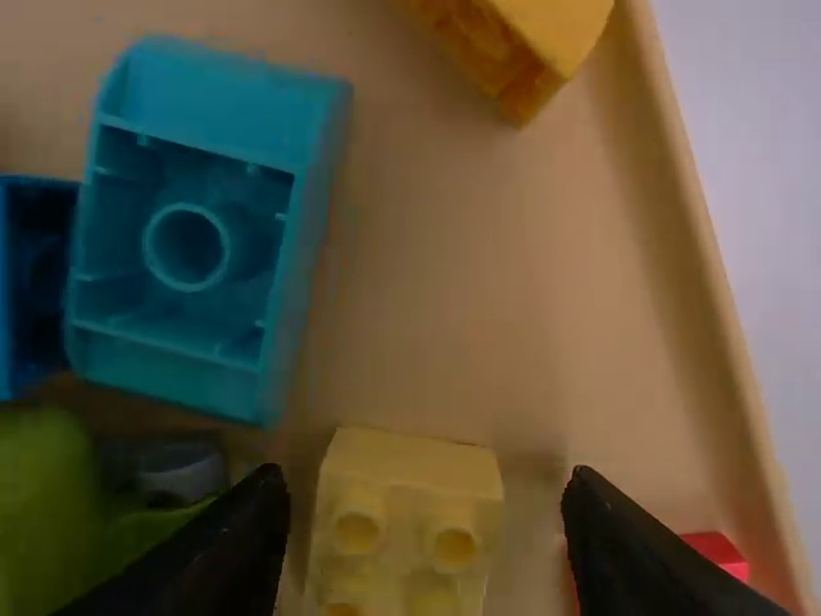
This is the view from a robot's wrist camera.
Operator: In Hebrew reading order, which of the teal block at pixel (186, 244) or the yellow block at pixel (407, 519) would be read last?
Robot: the teal block
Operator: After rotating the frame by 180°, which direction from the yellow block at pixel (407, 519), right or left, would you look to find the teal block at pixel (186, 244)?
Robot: right
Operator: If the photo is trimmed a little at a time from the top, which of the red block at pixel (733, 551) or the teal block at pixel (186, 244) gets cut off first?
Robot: the teal block
